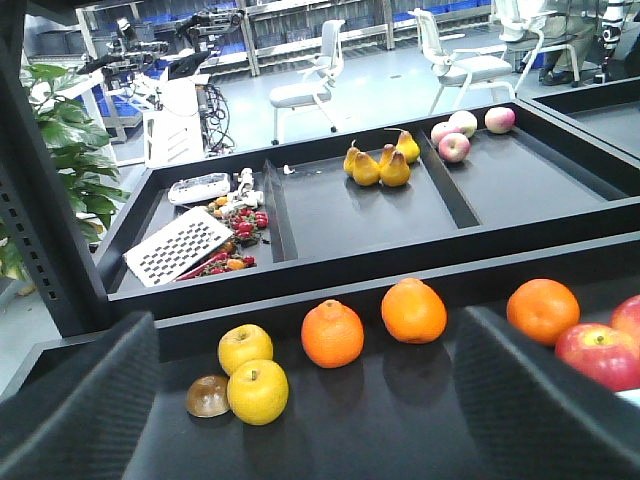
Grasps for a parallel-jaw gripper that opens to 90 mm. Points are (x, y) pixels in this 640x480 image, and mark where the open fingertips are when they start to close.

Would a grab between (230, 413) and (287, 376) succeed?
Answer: Yes

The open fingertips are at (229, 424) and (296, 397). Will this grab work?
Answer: No

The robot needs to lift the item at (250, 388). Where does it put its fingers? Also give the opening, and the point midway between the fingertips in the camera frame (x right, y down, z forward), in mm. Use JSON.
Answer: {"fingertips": [[226, 405], [291, 383]], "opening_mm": 90, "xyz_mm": [-66, 234, 664]}

